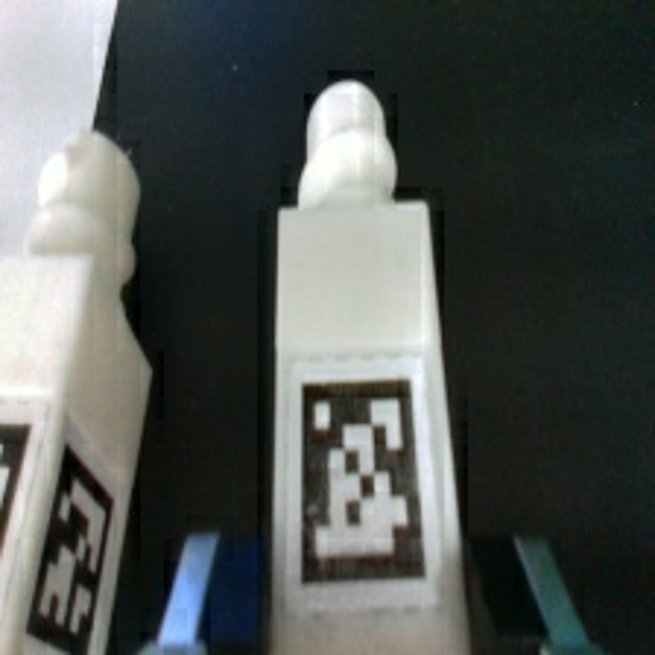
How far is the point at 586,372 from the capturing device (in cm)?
11.2

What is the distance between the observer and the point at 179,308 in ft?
0.408

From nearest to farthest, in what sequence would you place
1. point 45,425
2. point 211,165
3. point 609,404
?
point 45,425
point 609,404
point 211,165

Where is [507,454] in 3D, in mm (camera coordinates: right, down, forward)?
(41, 17, 107)

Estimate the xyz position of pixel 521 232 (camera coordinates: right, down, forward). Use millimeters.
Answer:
(51, -14, 125)

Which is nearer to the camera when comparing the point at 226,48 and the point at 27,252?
the point at 27,252

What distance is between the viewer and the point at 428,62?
0.477ft

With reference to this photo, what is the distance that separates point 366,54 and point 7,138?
11.6cm

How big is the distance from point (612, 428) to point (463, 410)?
0.034 m

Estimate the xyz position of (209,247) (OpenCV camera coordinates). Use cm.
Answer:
(-3.5, -1.2, 13.0)

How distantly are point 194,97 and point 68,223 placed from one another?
0.057 m

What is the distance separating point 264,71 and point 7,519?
0.102 meters

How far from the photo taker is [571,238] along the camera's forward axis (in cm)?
12.3

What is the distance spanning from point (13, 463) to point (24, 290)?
0.021 metres

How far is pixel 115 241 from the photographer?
0.103 metres

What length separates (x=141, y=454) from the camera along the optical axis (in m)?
0.113

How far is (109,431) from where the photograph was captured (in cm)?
9.3

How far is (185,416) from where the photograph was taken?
115 millimetres

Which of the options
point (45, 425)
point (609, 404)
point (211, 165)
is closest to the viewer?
point (45, 425)

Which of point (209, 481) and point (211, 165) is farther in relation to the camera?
point (211, 165)

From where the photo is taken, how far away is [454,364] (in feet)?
0.376

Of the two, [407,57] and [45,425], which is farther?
[407,57]
